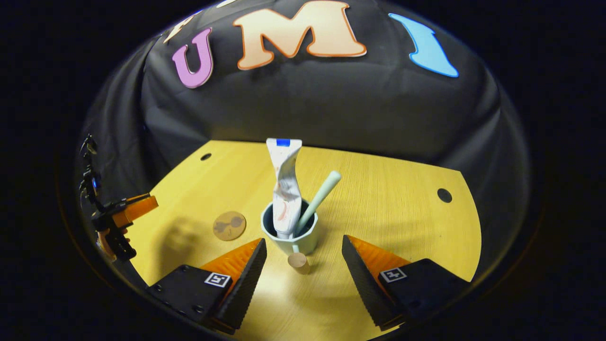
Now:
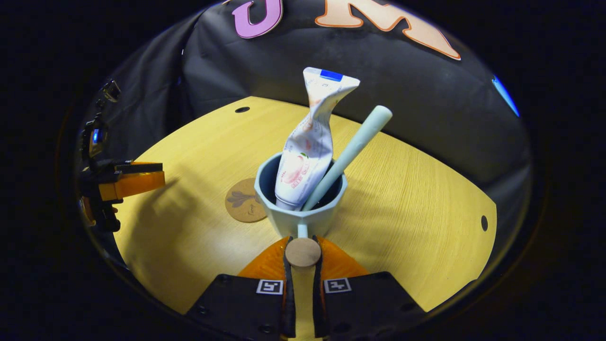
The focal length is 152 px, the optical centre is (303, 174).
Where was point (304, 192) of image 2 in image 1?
[290, 224]
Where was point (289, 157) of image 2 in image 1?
[277, 204]
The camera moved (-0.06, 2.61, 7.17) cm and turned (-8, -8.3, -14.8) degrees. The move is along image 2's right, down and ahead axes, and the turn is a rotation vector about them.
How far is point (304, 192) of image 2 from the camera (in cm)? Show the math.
Same point in image 1: (290, 224)
Lens distortion: too large to triangulate
Depth ~ 12.7 cm
